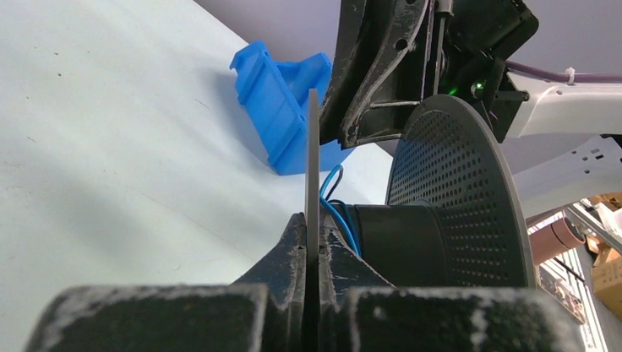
Question: depth of the surface at x=308, y=247
No need to be exact.
Answer: 10 centimeters

Question: depth of the surface at x=478, y=232
No need to be exact.
Answer: 13 centimeters

Question: depth of the surface at x=374, y=12
No need to be exact.
Answer: 26 centimeters

